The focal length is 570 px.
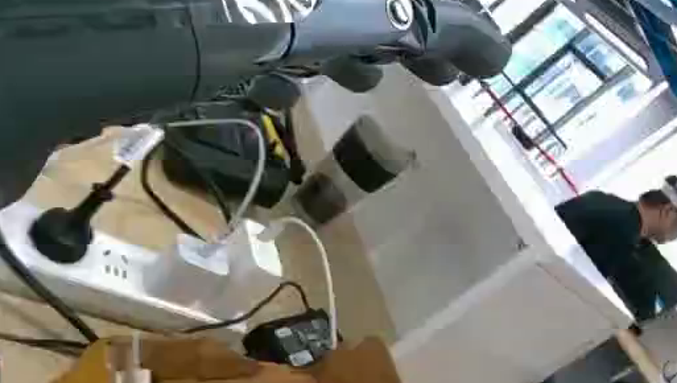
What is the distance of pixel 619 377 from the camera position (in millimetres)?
2424

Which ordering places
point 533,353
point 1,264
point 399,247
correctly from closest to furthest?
1. point 1,264
2. point 533,353
3. point 399,247

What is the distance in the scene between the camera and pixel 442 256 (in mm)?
732

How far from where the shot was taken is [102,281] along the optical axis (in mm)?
380

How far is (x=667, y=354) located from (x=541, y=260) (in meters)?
2.54

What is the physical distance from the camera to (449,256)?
72.3 cm

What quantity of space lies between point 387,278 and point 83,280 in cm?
47.3

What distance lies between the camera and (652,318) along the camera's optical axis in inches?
102.77

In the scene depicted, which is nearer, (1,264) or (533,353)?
(1,264)

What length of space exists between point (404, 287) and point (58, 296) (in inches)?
18.51

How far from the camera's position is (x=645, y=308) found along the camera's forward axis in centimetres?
262.0

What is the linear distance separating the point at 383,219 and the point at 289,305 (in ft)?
0.97

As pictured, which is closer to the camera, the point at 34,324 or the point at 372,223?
the point at 34,324

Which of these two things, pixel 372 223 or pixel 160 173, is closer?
pixel 160 173

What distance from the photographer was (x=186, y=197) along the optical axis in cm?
57.7

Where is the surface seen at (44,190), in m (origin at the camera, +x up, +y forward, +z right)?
(0.000, 0.430, -0.217)

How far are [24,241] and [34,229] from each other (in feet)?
0.03

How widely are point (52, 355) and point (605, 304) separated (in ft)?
1.50

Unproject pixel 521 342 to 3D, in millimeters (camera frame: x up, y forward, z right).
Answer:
(-143, 522, 174)

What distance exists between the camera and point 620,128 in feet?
15.19

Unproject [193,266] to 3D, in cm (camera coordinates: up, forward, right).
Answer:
(-5.2, 39.7, -10.0)

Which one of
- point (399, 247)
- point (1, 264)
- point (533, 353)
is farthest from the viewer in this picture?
point (399, 247)

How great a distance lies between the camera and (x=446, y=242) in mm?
738
